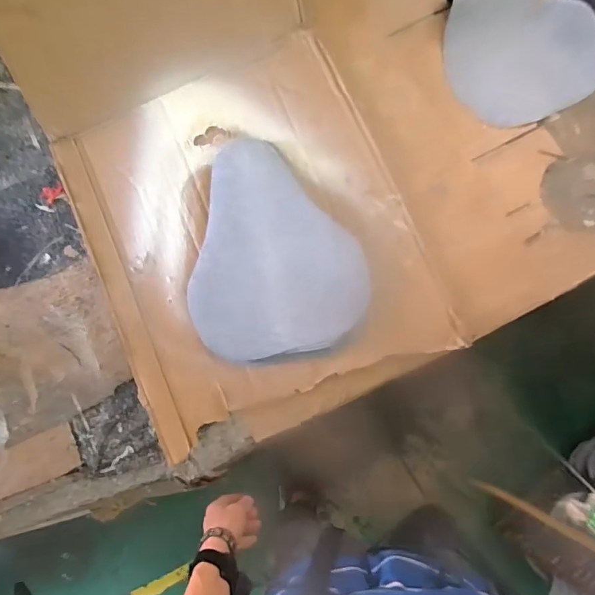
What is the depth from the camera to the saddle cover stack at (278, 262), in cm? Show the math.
Edge pixels: (253, 136), (253, 363)
Actual size parallel to the image plane ≈ 34.2 cm
Size in the image = 363 - 136 = 227 px
Focal length ≈ 450 px
Distance = focal length × actual size / size in the image = 450 × 34.2 / 227 = 67.8 cm
